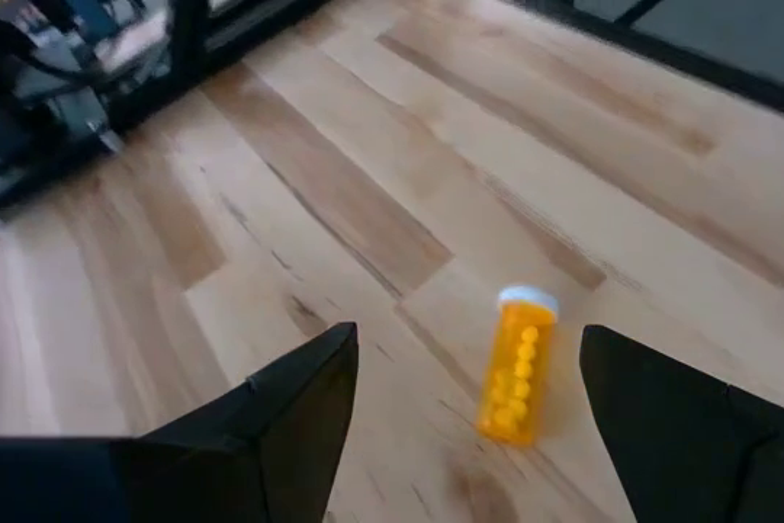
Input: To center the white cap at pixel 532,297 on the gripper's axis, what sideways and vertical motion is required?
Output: Right 3.1 centimetres, down 2.6 centimetres
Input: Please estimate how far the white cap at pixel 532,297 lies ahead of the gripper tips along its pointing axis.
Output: 8.9 centimetres
